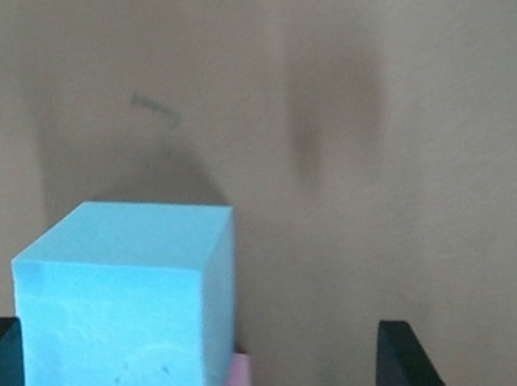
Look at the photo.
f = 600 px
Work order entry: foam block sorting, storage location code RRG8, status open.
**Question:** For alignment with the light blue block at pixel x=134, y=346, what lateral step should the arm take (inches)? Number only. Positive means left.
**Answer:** 0.8

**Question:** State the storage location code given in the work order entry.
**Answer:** RRG8

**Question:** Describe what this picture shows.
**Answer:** A light blue block rests on a grayish-brown surface at the lower left, with a bit of something pink or purple beside it and dark gripper tips at the bottom of the view.

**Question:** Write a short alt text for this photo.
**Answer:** A light blue block sits on a plain grayish-brown surface between two dark gripper tips.

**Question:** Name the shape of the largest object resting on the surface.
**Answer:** A cube-like block

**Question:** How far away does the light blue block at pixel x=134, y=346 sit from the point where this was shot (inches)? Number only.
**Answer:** 6.9

